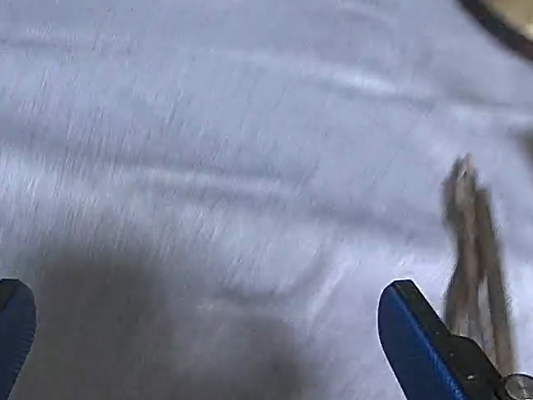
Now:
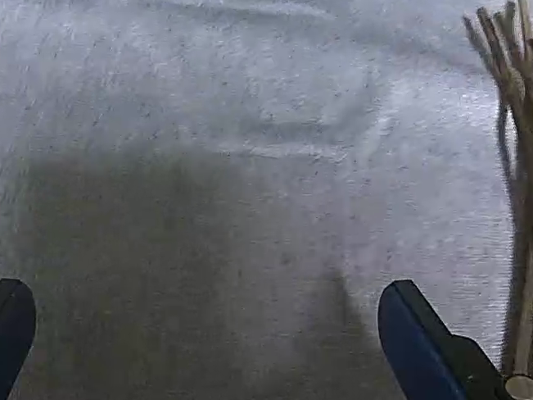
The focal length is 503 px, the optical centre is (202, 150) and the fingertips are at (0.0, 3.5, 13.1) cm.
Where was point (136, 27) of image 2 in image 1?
[136, 202]
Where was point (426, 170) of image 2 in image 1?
[362, 326]
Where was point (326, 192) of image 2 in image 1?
[278, 348]
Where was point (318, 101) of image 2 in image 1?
[278, 271]
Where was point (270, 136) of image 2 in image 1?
[238, 300]
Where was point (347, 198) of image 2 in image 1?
[294, 354]
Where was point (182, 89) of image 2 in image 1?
[172, 259]
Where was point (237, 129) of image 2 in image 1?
[212, 293]
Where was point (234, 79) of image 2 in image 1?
[213, 251]
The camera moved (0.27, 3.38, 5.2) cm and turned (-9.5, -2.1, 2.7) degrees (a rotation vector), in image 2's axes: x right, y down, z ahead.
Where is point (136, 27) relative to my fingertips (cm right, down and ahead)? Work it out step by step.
Match in image 1: (136, 202)
Lens distortion: small
Without the rotation = (136, 202) rotated by (9.5, 2.1, -2.7) degrees = (155, 121)
Disparity in y = 121 − 27 = 94 px
Pixels from centre = 121 − 150 = -29 px
Depth = (focal length × move down − pixels from centre × move ahead) ÷ disparity = (503 × 3.38 − (-29) × 5.2) ÷ 94 = (1700.14 − (-150.8)) ÷ 94 = 1850.94 ÷ 94 = 19.7 cm
Right of the camera ≈ -2.7 cm
Down from the camera ≈ -5.0 cm
From the fingertips = (right, down, depth) − fingertips = (-2.7, -5.0, 19.7) − (0.0, 3.5, 13.1) = (-2.7, -8.5, 6.6) cm
Would closing now pinch that exact spot? no
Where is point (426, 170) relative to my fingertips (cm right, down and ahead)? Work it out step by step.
Match in image 1: (362, 326)
Lens distortion: too large to triangulate
Depth by eye ≈ 17.1 cm
Right of the camera ≈ 8.2 cm
Down from the camera ≈ 0.7 cm
From the fingertips = (right, down, depth) − fingertips = (8.2, 0.7, 17.1) − (0.0, 3.5, 13.1) = (8.2, -2.8, 4.0) cm
Would closing now pinch that exact spot? no
